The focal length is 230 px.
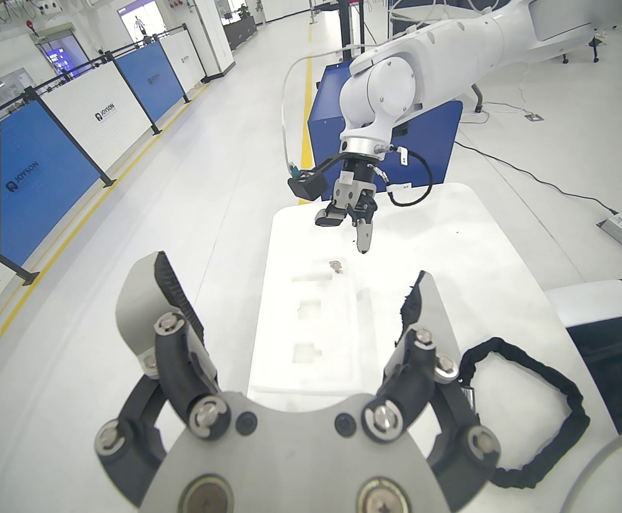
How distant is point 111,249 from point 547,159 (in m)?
3.456

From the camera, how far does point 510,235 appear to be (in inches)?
47.96

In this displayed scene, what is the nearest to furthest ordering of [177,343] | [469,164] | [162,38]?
1. [177,343]
2. [469,164]
3. [162,38]

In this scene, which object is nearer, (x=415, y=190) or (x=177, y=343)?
(x=177, y=343)

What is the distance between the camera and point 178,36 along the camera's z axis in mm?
4229

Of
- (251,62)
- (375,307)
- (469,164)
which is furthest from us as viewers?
(251,62)

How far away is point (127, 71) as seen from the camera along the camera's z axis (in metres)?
3.160

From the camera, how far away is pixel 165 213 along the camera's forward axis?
2.106 metres

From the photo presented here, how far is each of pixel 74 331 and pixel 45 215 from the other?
1.716 m

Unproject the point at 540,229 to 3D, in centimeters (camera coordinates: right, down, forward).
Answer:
(133.5, -17.6, 119.2)

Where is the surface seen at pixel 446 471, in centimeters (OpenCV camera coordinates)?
(4.0, 5.6, 5.7)

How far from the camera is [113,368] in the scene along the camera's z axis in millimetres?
1195

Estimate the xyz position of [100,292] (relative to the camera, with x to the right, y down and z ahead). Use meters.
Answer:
(-1.414, 0.227, 1.603)

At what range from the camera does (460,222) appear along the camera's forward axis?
1.922 ft

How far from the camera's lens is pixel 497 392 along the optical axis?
1.152 feet

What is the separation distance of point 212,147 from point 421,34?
298.9 cm

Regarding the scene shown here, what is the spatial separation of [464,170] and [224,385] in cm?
205.1

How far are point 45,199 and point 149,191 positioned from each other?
106.7cm

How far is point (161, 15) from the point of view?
417.2 cm

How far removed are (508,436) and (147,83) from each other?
17.244 ft

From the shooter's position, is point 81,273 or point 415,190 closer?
point 415,190

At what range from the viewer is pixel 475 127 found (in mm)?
1922

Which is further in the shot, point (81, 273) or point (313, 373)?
point (81, 273)
